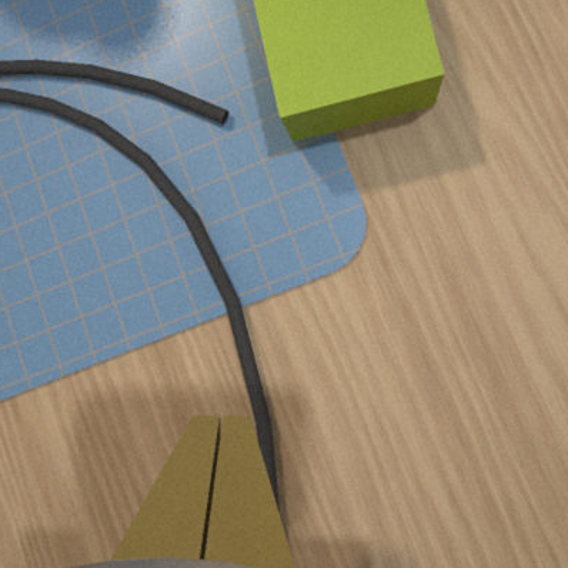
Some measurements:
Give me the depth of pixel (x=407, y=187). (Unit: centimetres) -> Approximately 19.8 centimetres.
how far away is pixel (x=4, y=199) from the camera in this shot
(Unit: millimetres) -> I'd estimate 216 millimetres.
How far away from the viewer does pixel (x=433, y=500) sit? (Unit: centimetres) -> 19.5 centimetres from the camera.
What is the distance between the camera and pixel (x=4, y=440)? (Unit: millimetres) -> Depth: 215 millimetres.
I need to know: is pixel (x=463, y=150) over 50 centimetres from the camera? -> No
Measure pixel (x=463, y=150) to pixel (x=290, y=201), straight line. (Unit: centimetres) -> 5.5 centimetres
